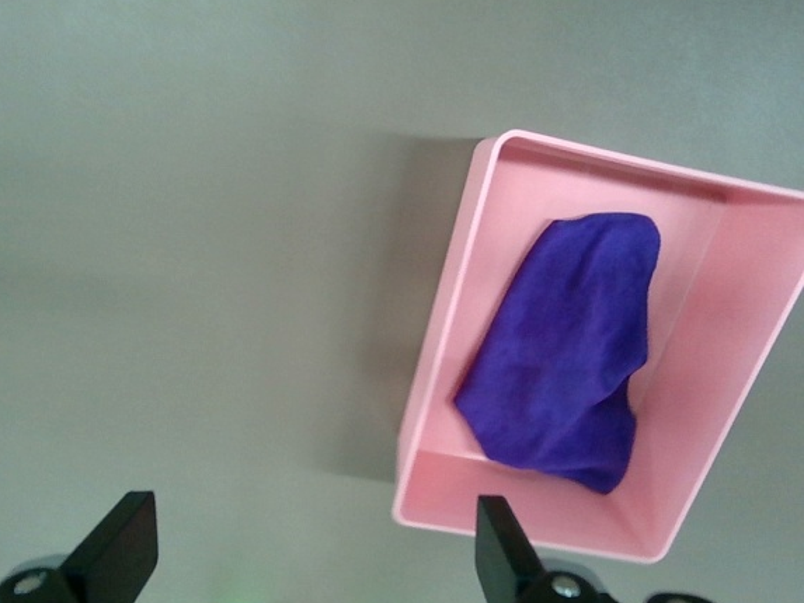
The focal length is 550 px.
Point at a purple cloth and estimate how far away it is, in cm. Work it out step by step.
Pixel: (543, 404)
Opposite edges: (530, 467), (606, 213)
Size in the image = sqrt((606 - 530)^2 + (467 - 213)^2) = 265 px
Real size: about 24.5 cm
Distance = focal length * real size / size in the image = 550 * 24.5 / 265 = 50.8 cm
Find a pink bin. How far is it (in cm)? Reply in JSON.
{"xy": [727, 279], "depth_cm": 44.0}
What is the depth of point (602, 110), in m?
0.431
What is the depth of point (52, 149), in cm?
44.2
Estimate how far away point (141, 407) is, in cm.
52.8
